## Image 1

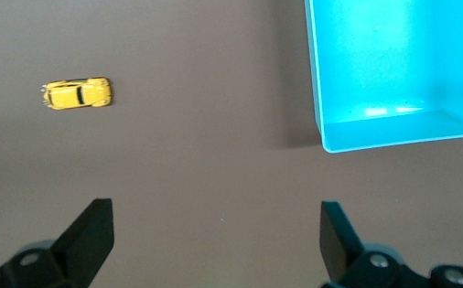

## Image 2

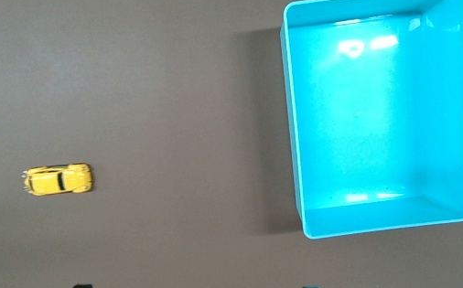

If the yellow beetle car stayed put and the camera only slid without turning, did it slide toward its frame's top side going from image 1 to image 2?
yes
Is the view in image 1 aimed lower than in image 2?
yes
